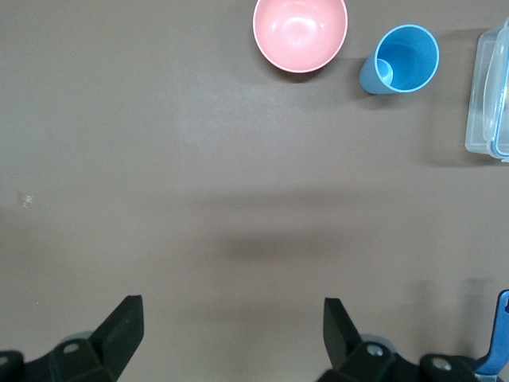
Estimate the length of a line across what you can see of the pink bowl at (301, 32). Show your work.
Actual size ≈ 13.0 cm
Edges: (254, 36), (345, 36)
Size in the image = 345 - 254 = 91 px
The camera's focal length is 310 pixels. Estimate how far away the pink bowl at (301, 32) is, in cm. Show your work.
Distance = focal length * actual size / size in the image = 310 * 13.0 / 91 = 44.3 cm
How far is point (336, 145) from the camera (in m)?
0.516
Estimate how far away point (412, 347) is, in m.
0.574
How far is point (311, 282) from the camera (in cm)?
55.4
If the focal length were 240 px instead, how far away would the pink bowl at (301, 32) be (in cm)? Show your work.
Distance = focal length * actual size / size in the image = 240 * 13.0 / 91 = 34.3 cm
